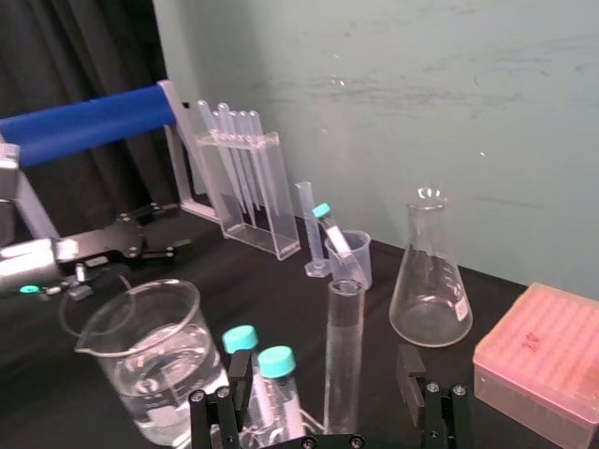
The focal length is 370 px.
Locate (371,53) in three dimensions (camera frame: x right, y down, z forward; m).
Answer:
(0.140, -0.364, 0.755)

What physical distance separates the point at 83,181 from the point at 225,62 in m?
0.566

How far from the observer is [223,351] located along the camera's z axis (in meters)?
0.425

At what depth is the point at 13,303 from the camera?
2.000 ft

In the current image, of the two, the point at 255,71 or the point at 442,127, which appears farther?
the point at 255,71

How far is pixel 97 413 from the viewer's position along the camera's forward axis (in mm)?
376

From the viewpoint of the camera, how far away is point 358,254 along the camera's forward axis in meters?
0.448

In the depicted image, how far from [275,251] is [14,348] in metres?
0.387

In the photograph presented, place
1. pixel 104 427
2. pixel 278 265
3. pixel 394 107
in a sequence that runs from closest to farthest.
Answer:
pixel 104 427 < pixel 278 265 < pixel 394 107

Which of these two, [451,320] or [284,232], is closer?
[451,320]

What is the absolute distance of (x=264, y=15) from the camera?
933 millimetres

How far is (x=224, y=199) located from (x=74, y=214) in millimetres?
746

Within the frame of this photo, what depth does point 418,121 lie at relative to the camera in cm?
74.1

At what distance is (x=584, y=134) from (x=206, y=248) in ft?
2.073

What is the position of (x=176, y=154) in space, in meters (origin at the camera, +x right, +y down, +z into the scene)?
(-0.264, -0.158, 0.767)

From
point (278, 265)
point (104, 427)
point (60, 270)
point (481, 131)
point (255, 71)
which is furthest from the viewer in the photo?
point (255, 71)

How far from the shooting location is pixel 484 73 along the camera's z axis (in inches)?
24.13

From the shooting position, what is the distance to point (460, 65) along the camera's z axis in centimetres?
63.6

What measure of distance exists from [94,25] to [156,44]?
0.327m

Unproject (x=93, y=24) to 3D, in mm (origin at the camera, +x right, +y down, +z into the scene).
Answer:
(-479, -470, 833)

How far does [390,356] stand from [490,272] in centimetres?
49.6

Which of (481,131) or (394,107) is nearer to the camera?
(481,131)

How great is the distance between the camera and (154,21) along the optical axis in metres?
1.122
